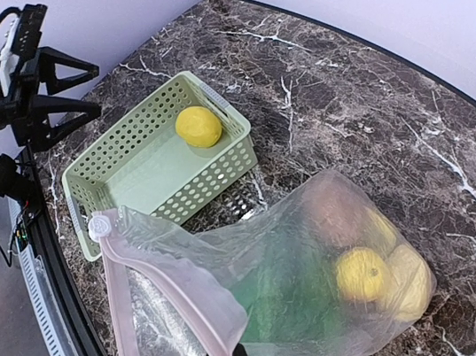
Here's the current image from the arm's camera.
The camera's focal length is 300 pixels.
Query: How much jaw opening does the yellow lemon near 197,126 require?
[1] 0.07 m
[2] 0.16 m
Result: [1] 0.07 m
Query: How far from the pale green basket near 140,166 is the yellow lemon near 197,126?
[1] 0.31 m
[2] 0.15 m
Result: [2] 0.15 m
